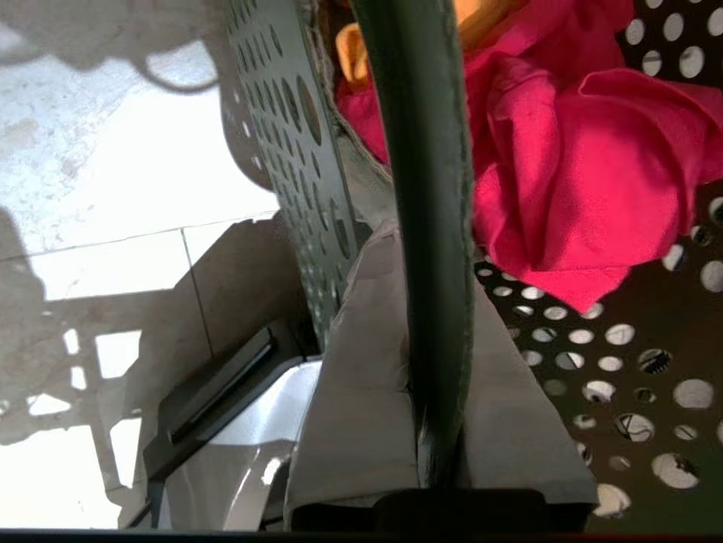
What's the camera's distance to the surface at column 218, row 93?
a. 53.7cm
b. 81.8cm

a.

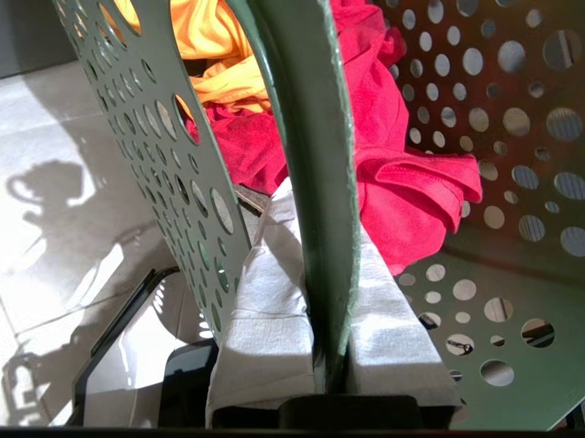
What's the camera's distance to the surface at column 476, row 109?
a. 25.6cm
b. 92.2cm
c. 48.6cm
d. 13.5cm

a.

